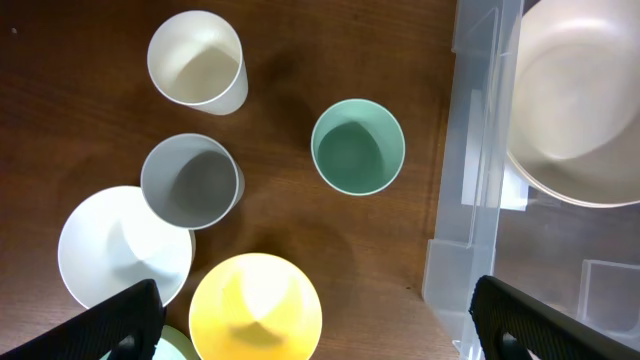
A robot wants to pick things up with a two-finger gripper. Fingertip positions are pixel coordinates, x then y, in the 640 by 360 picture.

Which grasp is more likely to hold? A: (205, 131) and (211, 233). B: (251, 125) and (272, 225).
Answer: A

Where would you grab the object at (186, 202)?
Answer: [[196, 234], [206, 131]]

